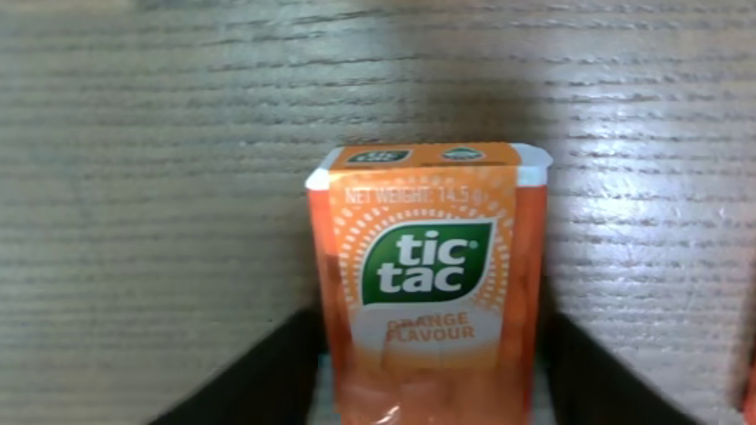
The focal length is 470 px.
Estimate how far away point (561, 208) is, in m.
0.089
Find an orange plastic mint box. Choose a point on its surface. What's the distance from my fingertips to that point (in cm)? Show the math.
Where the fingertips would meet: pixel (423, 340), depth ≈ 9.6 cm
Orange plastic mint box: pixel (427, 209), depth ≈ 7.5 cm
Forward = object depth - fingertip depth = 7.5 - 9.6 = -2.1 cm
Right of the fingertips ≈ 0.1 cm
Down from the fingertips ≈ -2.9 cm
Distance = sqrt(forward^2 + right^2 + down^2) = sqrt((-2.1)^2 + 0.1^2 + (-2.9)^2) = 3.6 cm
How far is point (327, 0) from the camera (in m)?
0.078
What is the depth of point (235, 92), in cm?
8.3
